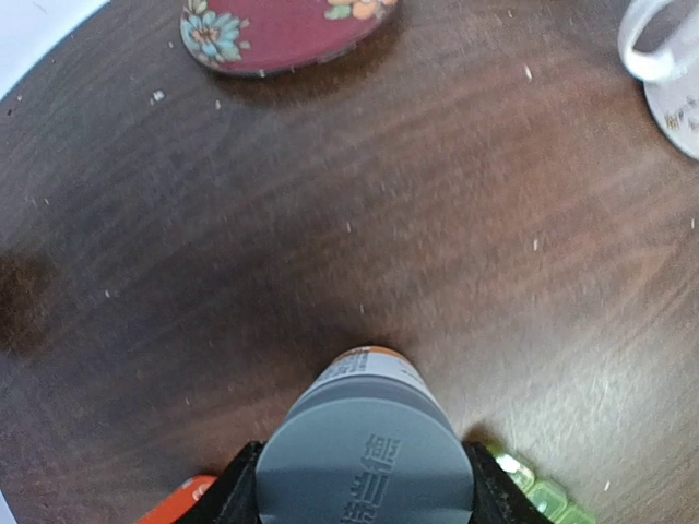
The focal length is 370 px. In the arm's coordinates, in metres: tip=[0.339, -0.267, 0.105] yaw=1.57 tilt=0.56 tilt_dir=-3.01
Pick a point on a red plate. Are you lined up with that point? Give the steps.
Red plate: at (236, 37)
Going straight down, the gripper lands at: (363, 463)
Offset right in the picture ≈ -0.093 m
Offset up in the picture ≈ 0.225 m
Picture right, in the arm's axes = (cos(yaw), sin(yaw)) = (cos(1.57), sin(1.57)) = (0.001, 1.000)
Picture up, in the arm's axes = (-sin(yaw), cos(yaw)) = (-1.000, 0.001)
Move = offset right · picture right + offset up · picture up = -0.093 · (0.001, 1.000) + 0.225 · (-1.000, 0.001) = (-0.225, -0.093) m
Goal = tip + move = (0.339, -0.267) + (-0.225, -0.093) = (0.114, -0.360) m
Distance to move = √((-0.225)² + (-0.093)²) = 0.243 m
Lined up (within 0.02 m)? 0.243 ≥ 0.02, so no
